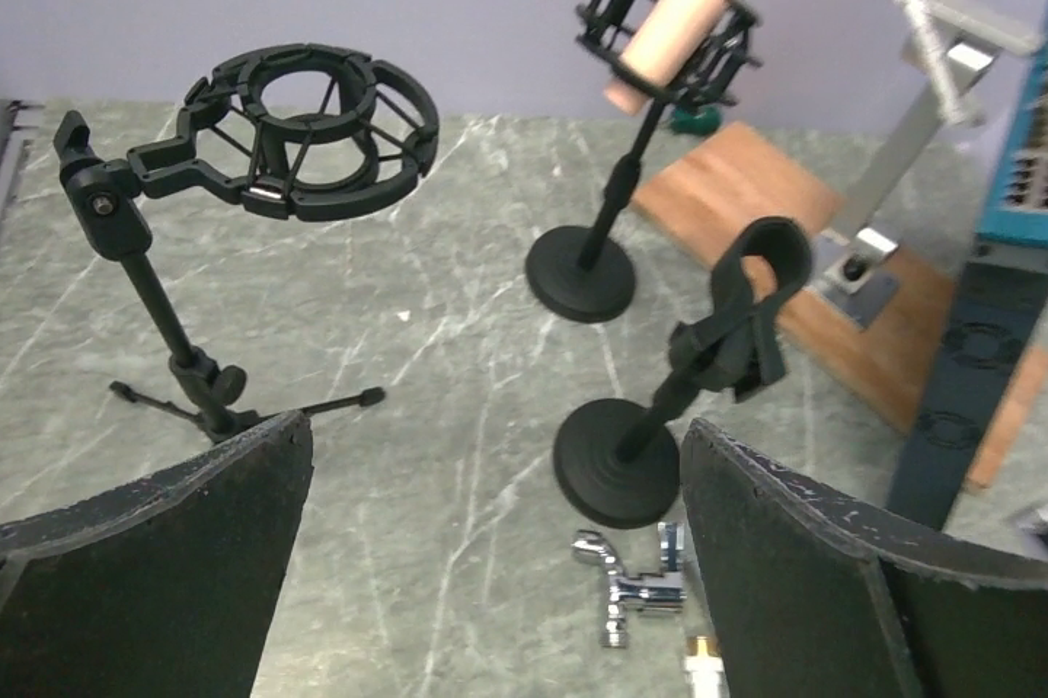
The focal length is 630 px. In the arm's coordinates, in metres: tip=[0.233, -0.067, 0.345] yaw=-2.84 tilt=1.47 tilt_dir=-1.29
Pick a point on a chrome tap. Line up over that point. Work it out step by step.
Chrome tap: at (649, 595)
Going straight down, the gripper lands at: (411, 643)
Gap right in the picture ≈ 0.162 m
Gap up in the picture ≈ 0.035 m
Picture right, in the arm's axes = (cos(yaw), sin(yaw)) = (cos(-2.84), sin(-2.84)) = (-0.955, -0.297)
Picture up, in the arm's axes = (-sin(yaw), cos(yaw)) = (0.297, -0.955)
Move = gap right * picture right + gap up * picture up = 0.162 * (-0.955, -0.297) + 0.035 * (0.297, -0.955) = (-0.144, -0.082) m
Target = tip + move = (0.233, -0.067) + (-0.144, -0.082) = (0.089, -0.149) m
Length of the move = sqrt((-0.144)^2 + (-0.082)^2) = 0.166 m
Lined up to begin with (within 0.02 m)? 0.166 >= 0.02, so no
